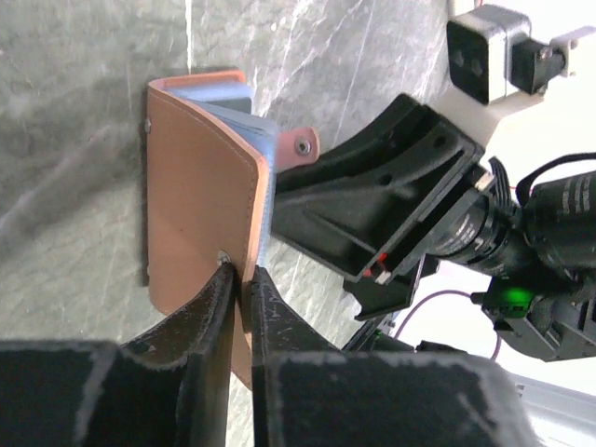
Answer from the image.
Question: Measure how far the spot at pixel x=68, y=167 and the spot at pixel x=120, y=233 are from each other. (in millimeters) Answer in a sentence.
Answer: The spot at pixel x=68, y=167 and the spot at pixel x=120, y=233 are 41 millimeters apart.

Question: distance from camera to the spot at pixel x=589, y=190? (in millimeters) Answer in a sentence.
Answer: The camera sees the spot at pixel x=589, y=190 at a depth of 230 millimeters.

Question: what is distance of the spot at pixel x=562, y=122 to the camera
(in millimeters) Answer in a sentence.
Answer: The range from the camera to the spot at pixel x=562, y=122 is 659 millimeters.

Question: From the camera, how far is the spot at pixel x=85, y=191? (in millimeters) Answer in a sentence.
Answer: Measured from the camera, the spot at pixel x=85, y=191 is 160 millimeters away.

Question: As seen in the photo, which lies farther from the camera: the spot at pixel x=22, y=235 or the spot at pixel x=120, y=233? Answer in a sentence.
Answer: Depth comparison of the spot at pixel x=22, y=235 and the spot at pixel x=120, y=233: the farther is the spot at pixel x=120, y=233.

Question: What's the depth to the spot at pixel x=68, y=167? (in millimeters) Answer in a sentence.
Answer: In this image, the depth of the spot at pixel x=68, y=167 is roughly 151 millimeters.

Question: Estimate the distance from the camera to the spot at pixel x=155, y=41. (in millimeters) Answer in a sentence.
Answer: As far as I can tell, the spot at pixel x=155, y=41 is 170 millimeters from the camera.

